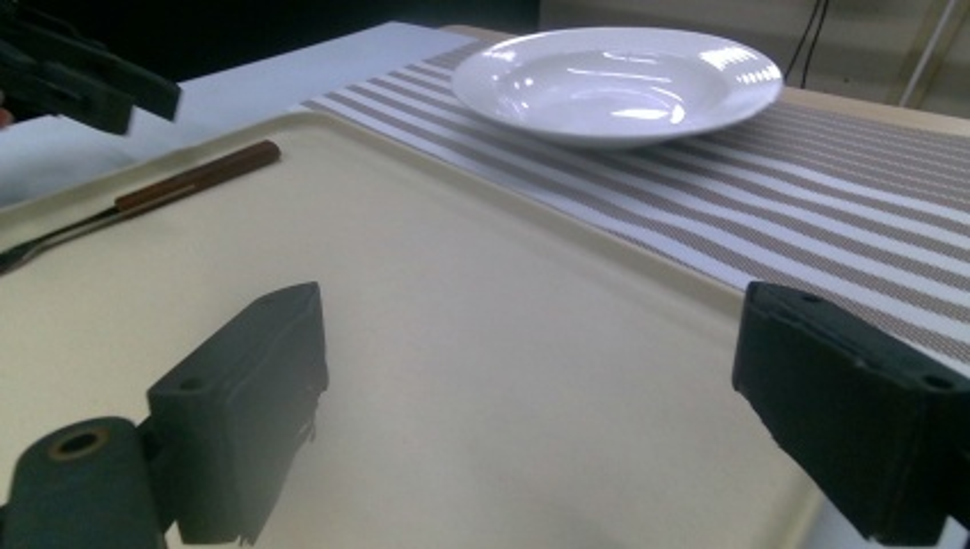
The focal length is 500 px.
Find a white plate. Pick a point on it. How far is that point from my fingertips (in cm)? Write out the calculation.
Where the fingertips would meet: pixel (523, 303), depth ~ 11.2 cm
White plate: pixel (605, 88), depth ~ 38.9 cm
Forward = object depth - fingertip depth = 38.9 - 11.2 = 27.7 cm
Right of the fingertips ~ 8.6 cm
Down from the fingertips ~ -15.2 cm
Total distance = sqrt(forward**2 + right**2 + down**2) = sqrt(27.7**2 + 8.6**2 + (-15.2)**2) = 32.7 cm
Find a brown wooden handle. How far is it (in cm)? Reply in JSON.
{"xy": [257, 154], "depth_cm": 32.4}
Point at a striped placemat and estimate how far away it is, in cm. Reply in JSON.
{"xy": [811, 200], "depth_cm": 25.9}
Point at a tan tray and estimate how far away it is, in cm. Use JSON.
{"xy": [536, 422], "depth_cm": 16.5}
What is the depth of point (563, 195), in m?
0.279
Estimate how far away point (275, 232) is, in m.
0.266
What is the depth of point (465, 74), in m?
0.351
